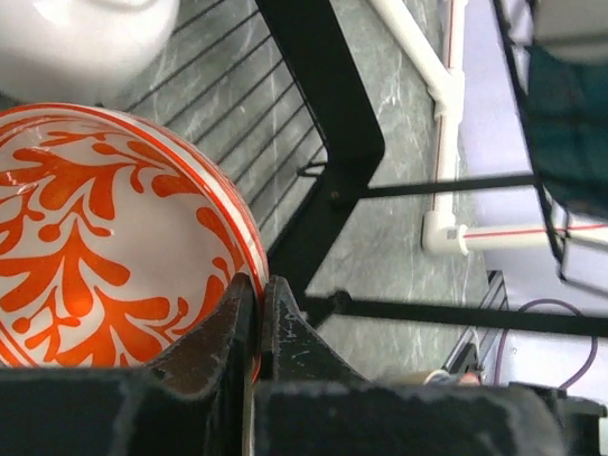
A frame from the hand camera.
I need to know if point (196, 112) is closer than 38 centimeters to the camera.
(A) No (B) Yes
B
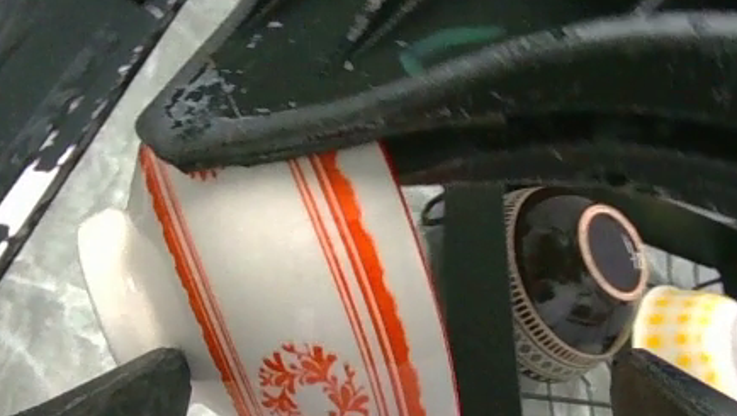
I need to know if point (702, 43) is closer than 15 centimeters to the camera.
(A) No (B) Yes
B
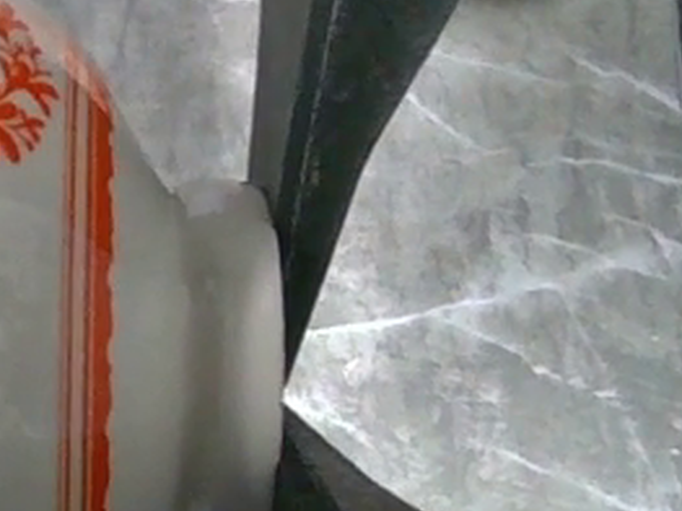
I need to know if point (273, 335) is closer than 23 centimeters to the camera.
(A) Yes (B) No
A
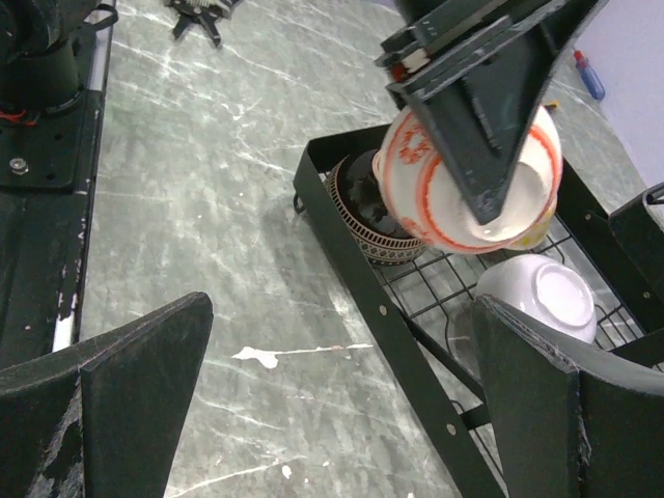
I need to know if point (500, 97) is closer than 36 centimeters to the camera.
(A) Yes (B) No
A
